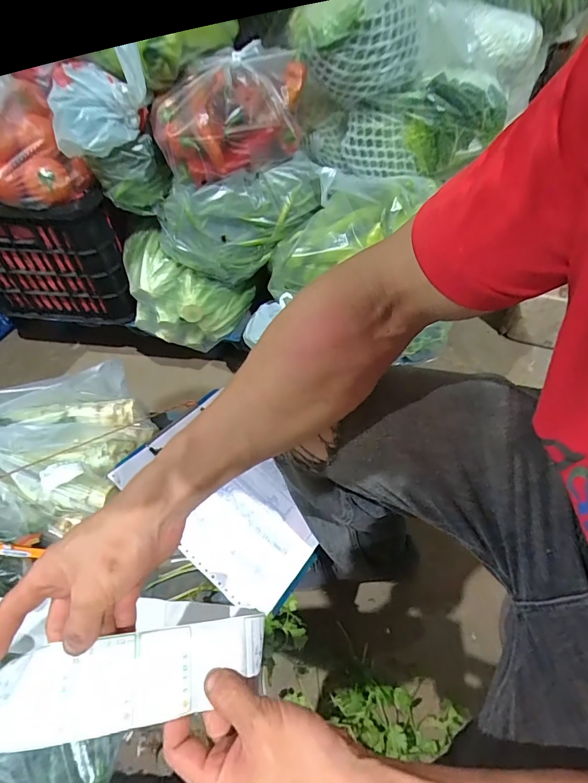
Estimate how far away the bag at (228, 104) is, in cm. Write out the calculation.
Opposite edges: (150, 121), (307, 71)
Real size ≈ 25.3 cm
Apparent size = sqrt((307 - 150)^2 + (121 - 71)^2) = 165 px
Focal length ≈ 420 px
Distance from the camera = focal length * real size / apparent size = 420 * 25.3 / 165 = 64.4 cm
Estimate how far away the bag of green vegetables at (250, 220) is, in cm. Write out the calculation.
Opposite edges: (159, 209), (319, 209)
Real size ≈ 28.0 cm
Apparent size = 319 - 159 = 160 px
Distance from the camera = focal length * real size / apparent size = 420 * 28.0 / 160 = 73.5 cm
